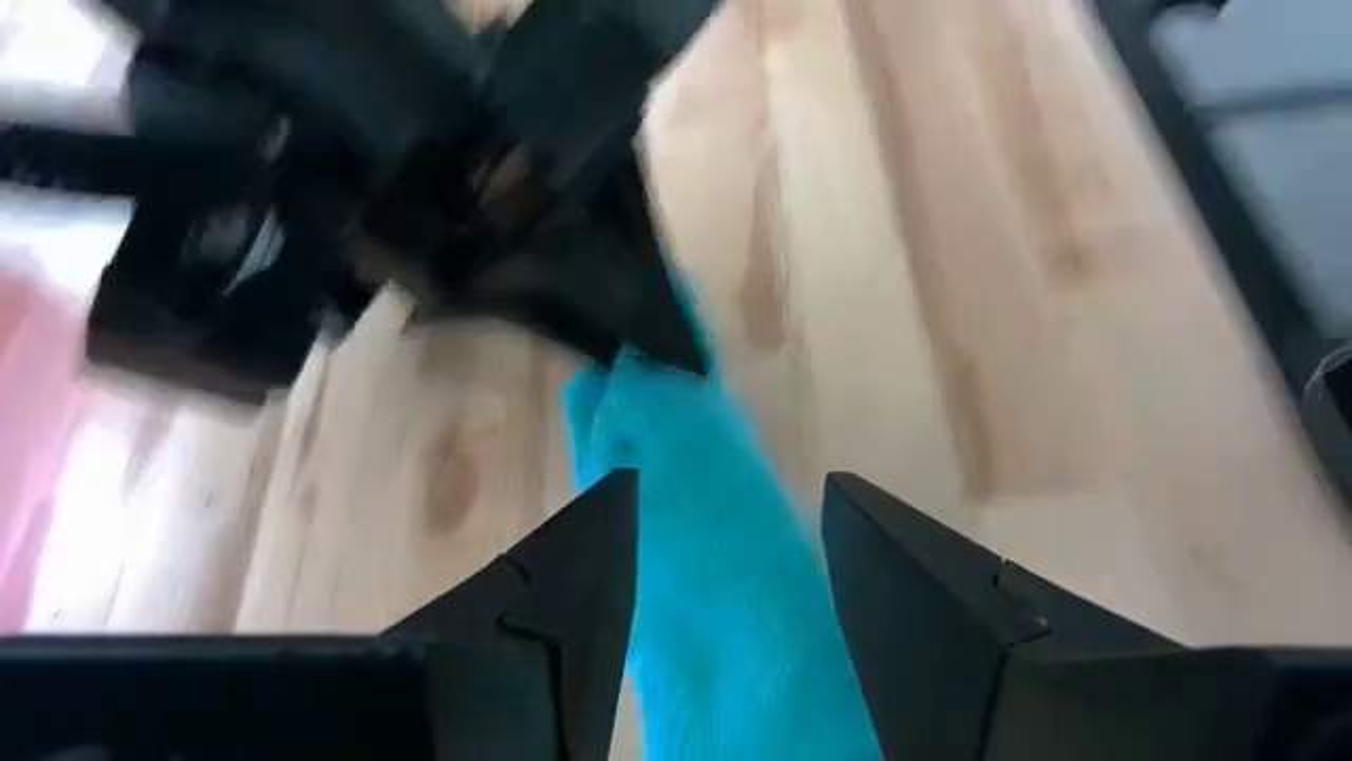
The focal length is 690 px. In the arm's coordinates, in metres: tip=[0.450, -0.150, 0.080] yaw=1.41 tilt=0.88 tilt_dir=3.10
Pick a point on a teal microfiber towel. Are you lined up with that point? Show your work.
Teal microfiber towel: at (744, 679)
Where the gripper would land, going straight down: (769, 618)
Offset right in the image ≈ -0.008 m
Offset up in the image ≈ -0.015 m
Image right, in the arm's axes = (cos(yaw), sin(yaw)) = (cos(1.41), sin(1.41)) = (0.160, 0.987)
Image up, in the arm's axes = (-sin(yaw), cos(yaw)) = (-0.987, 0.160)
Move = offset right × image right + offset up × image up = -0.008 × (0.160, 0.987) + (-0.015) × (-0.987, 0.160) = (0.014, -0.010) m
Goal = tip + move = (0.450, -0.150) + (0.014, -0.010) = (0.464, -0.160) m
Distance to move = √(0.014² + (-0.010)²) = 0.017 m
Lined up (within 0.02 m)? 0.017 < 0.02, so yes
